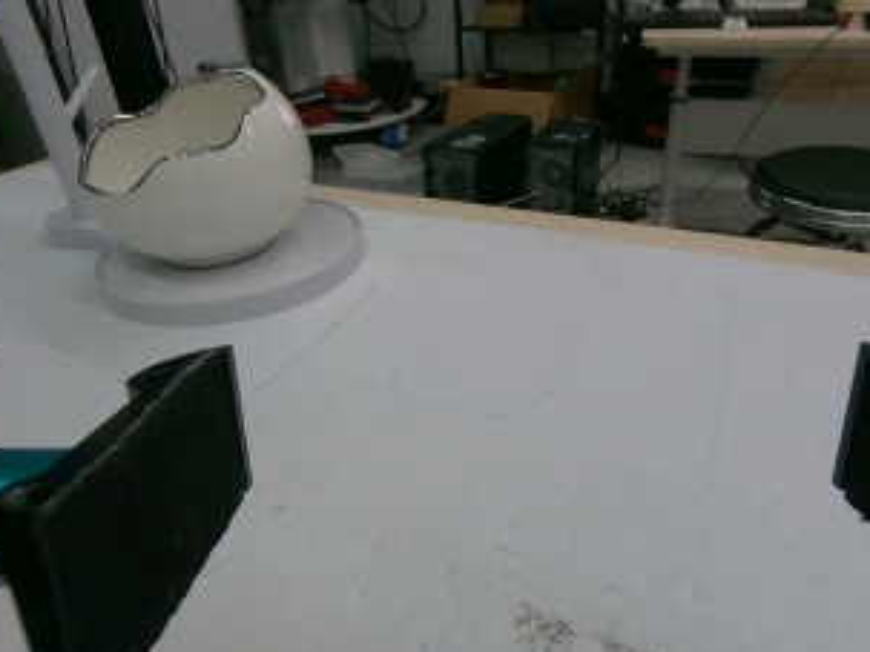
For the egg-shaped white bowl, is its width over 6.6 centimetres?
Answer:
yes
